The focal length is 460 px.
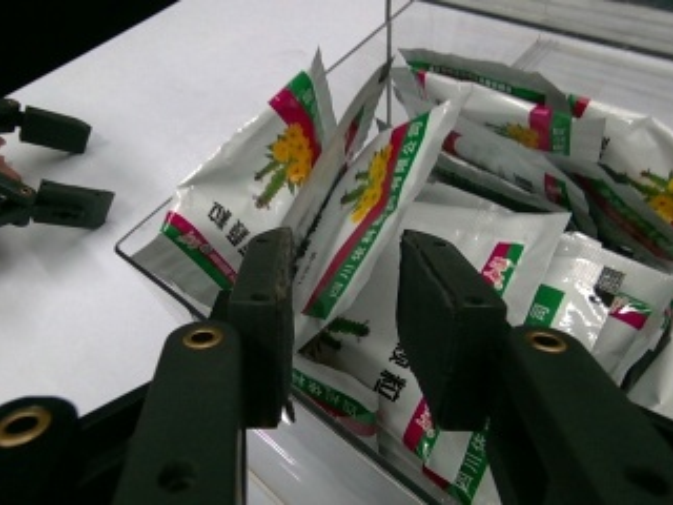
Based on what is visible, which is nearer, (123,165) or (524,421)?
(524,421)

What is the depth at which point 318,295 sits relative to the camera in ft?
0.394

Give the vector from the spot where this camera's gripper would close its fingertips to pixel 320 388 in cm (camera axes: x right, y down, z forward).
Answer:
(-0.6, 2.7, 0.1)

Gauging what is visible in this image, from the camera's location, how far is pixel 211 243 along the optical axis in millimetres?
133

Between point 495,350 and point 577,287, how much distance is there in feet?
0.180

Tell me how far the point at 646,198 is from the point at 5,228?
0.331 m

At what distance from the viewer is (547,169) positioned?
0.492 feet

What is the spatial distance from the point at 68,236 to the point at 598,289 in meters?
0.268

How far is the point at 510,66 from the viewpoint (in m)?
0.164

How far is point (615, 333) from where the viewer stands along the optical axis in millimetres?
116

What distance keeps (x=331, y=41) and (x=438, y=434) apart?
347mm

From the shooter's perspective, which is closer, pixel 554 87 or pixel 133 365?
pixel 554 87

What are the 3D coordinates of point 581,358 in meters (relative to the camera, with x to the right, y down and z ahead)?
(0.034, 0.015, 0.066)

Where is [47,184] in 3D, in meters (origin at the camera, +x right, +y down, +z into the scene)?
(-0.155, -0.037, 0.234)

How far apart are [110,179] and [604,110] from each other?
27.6 centimetres

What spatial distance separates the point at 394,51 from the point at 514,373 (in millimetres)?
160

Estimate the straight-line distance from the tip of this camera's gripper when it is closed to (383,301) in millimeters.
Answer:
22

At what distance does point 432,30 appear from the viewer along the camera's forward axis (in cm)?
17.6

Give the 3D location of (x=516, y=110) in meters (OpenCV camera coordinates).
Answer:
(0.062, -0.049, 0.161)

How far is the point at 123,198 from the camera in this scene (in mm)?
282

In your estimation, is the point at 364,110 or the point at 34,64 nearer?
the point at 364,110

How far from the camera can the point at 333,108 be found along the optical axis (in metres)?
0.157

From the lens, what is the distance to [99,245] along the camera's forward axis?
25.6 cm

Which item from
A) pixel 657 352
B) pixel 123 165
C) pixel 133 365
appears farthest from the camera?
pixel 123 165

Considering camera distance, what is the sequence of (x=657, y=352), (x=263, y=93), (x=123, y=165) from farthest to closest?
(x=263, y=93) > (x=123, y=165) > (x=657, y=352)

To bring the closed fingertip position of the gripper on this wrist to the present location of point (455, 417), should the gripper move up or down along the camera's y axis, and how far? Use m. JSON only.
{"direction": "down", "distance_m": 0.022}

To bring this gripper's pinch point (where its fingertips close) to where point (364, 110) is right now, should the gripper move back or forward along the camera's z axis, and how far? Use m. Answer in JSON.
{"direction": "forward", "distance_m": 0.026}
